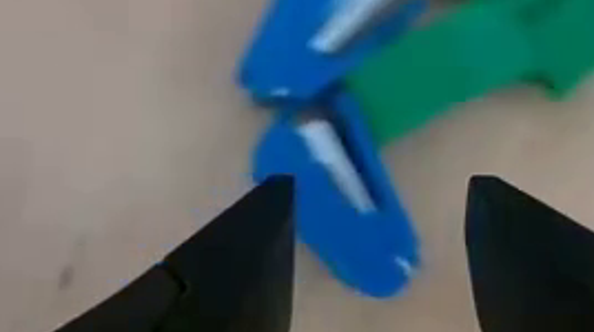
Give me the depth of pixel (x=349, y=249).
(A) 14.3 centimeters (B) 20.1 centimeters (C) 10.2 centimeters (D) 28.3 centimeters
A
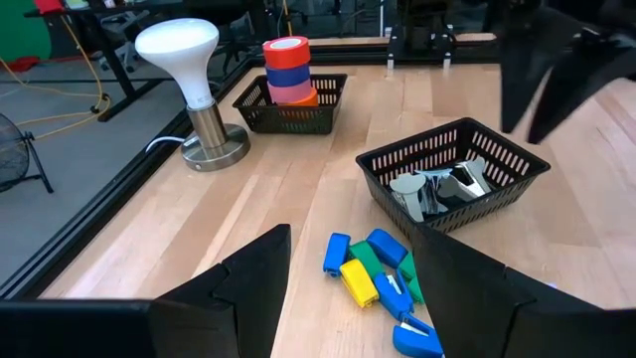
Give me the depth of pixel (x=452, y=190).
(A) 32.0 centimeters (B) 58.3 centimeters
A
